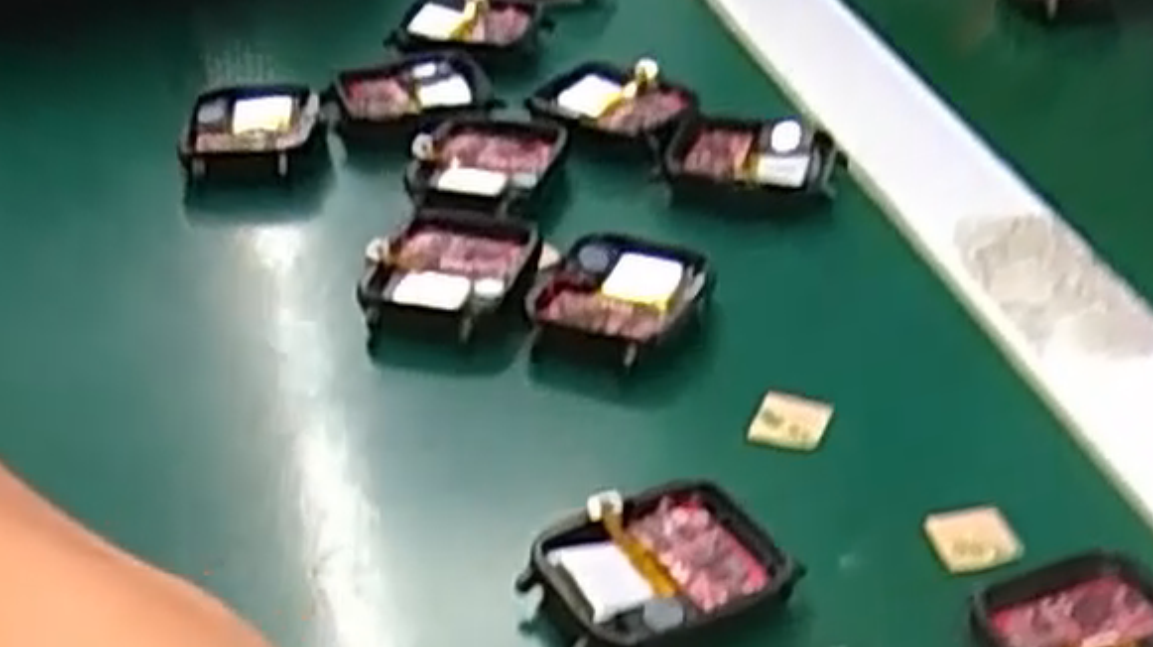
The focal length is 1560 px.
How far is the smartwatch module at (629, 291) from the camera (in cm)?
36.7
